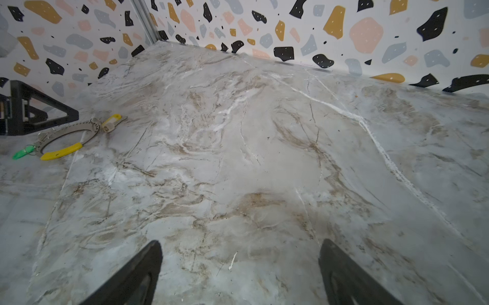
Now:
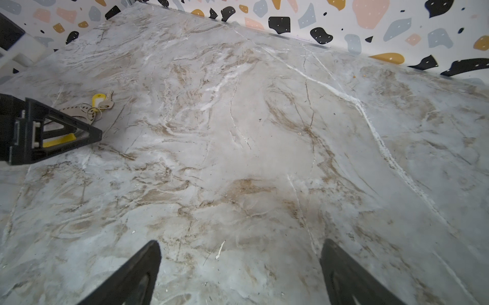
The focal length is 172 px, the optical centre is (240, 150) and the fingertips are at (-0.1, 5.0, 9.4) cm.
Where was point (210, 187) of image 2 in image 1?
[222, 201]
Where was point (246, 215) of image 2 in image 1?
[257, 228]
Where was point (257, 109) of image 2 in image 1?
[265, 128]
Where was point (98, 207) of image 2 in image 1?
[121, 220]
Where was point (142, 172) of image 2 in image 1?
[161, 188]
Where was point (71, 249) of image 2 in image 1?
[96, 259]
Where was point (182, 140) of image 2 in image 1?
[197, 158]
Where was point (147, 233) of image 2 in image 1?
[164, 244]
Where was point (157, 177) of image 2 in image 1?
[174, 191]
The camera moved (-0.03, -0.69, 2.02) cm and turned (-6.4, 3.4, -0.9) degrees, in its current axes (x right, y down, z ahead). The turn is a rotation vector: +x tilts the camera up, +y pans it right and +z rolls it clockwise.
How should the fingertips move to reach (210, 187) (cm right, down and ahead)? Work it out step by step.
Same point in image 1: (222, 201)
Lens distortion: small
Without the rotation = (222, 201) rotated by (6.4, -3.4, 0.9) degrees = (212, 181)
Parallax in y = 181 - 187 = -6 px, too small to triangulate
Depth by eye: about 23.0 cm
Right of the camera: about -4.0 cm
Down from the camera: about 4.7 cm
Offset = (right, down, depth) - fingertips = (-4.0, 4.7, 23.0) - (-0.1, 5.0, 9.4) = (-3.9, -0.3, 13.6) cm
Between the fingers? no
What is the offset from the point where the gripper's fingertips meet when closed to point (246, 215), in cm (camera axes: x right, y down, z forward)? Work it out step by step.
Same point in image 1: (257, 228)
Lens distortion: small, but non-square pixels can throw off triangulation
Depth by eye: about 20.9 cm
Right of the camera: about 0.8 cm
Down from the camera: about 7.4 cm
Offset = (right, down, depth) - fingertips = (0.8, 7.4, 20.9) - (-0.1, 5.0, 9.4) = (0.9, 2.4, 11.5) cm
Between the fingers? no
